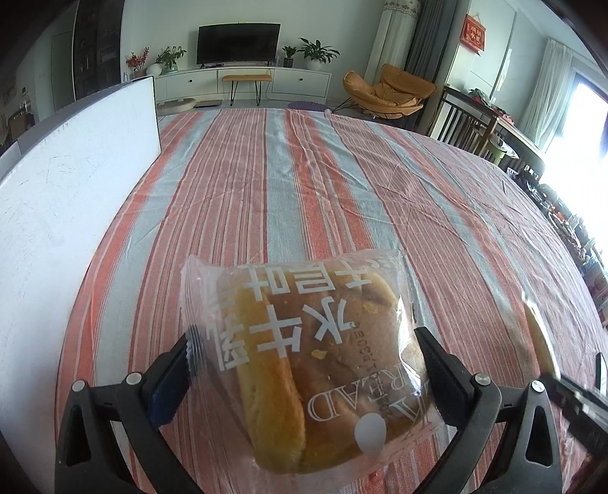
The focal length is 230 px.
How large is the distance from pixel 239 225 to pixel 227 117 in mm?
260

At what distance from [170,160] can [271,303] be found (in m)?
0.231

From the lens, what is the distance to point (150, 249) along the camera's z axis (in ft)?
0.453

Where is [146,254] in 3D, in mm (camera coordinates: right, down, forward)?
(-112, -5, 135)

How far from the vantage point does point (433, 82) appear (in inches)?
61.59

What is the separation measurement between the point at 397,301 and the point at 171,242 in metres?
0.146

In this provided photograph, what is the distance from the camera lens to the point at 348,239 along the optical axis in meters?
0.174

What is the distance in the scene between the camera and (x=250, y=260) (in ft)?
0.483

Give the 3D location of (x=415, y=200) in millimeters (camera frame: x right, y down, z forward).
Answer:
(119, -68, 233)

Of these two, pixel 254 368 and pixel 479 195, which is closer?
pixel 254 368

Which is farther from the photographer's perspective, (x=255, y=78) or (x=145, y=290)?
(x=255, y=78)

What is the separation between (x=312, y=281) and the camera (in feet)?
0.276

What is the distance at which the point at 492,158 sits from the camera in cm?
136.6

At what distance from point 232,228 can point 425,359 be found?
0.477 ft

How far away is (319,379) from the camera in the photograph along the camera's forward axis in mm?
67

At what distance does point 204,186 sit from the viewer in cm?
18.8

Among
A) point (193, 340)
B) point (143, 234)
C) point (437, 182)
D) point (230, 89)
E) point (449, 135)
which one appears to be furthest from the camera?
point (230, 89)
